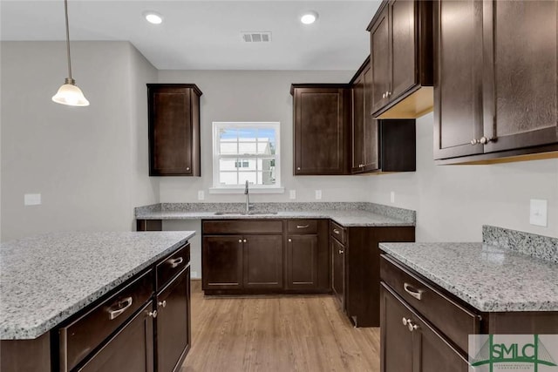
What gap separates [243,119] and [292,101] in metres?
0.69

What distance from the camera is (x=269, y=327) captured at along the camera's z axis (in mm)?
2510

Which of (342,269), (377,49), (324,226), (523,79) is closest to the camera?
(523,79)

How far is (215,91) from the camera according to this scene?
367 centimetres

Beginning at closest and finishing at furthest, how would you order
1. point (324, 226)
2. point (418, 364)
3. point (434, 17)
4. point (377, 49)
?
point (418, 364)
point (434, 17)
point (377, 49)
point (324, 226)

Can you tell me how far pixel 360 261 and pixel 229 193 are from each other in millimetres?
1919

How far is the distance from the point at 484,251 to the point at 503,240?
0.62ft

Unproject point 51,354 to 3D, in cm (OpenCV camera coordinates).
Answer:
(-63, 47, 77)

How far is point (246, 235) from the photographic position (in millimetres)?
3084

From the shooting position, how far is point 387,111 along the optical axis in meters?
1.95

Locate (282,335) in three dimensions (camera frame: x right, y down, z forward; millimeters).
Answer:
(34, 1281, 2367)

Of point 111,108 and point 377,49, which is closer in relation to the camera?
point 377,49

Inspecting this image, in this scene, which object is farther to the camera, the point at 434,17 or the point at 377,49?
the point at 377,49

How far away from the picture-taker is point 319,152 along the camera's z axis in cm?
337

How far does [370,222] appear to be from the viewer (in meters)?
2.50

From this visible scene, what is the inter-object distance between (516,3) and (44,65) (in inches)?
155

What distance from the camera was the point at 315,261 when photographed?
122 inches

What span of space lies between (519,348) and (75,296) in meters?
1.37

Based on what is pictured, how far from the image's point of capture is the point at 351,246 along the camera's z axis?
248 cm

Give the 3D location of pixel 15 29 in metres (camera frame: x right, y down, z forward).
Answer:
(-2.60, -1.55, 2.73)

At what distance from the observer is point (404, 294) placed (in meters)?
1.29

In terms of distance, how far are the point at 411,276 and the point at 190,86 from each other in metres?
3.09

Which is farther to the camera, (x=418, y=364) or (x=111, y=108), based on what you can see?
(x=111, y=108)
